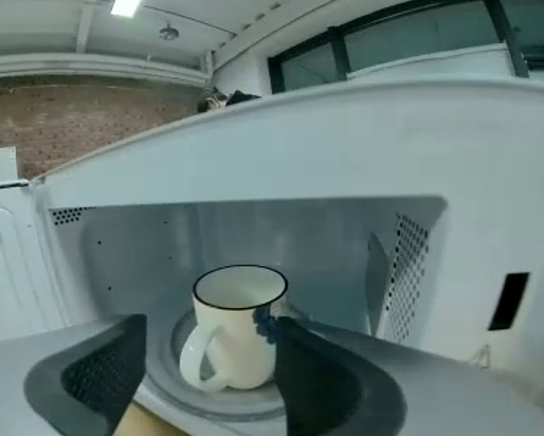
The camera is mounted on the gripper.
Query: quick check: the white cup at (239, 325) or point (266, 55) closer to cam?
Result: the white cup at (239, 325)
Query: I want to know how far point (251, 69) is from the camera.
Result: 2.51 meters
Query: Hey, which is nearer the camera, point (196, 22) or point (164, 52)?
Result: point (196, 22)
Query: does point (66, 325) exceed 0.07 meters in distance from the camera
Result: yes
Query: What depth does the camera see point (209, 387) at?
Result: 0.15 meters
